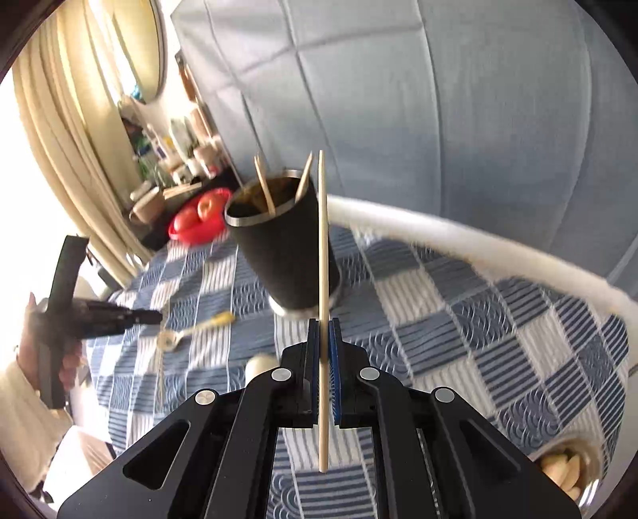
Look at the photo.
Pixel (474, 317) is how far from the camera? It's 253mm away.
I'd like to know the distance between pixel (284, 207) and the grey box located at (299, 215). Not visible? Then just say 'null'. null
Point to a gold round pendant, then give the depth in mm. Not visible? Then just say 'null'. null
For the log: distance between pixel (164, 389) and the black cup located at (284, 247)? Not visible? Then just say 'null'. They're about 293mm apart.
